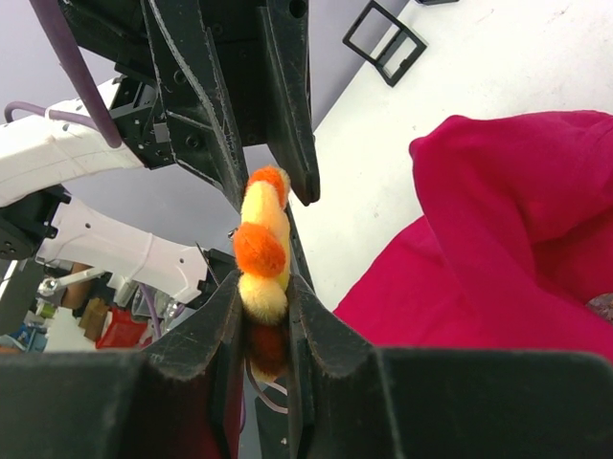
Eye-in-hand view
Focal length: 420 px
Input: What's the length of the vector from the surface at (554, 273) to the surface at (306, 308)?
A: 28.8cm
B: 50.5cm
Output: A: 28.8cm
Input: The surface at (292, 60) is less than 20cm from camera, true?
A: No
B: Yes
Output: B: Yes
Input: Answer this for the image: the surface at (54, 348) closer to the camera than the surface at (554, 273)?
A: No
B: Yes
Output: A: No
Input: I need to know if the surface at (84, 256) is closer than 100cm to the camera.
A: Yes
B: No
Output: A: Yes
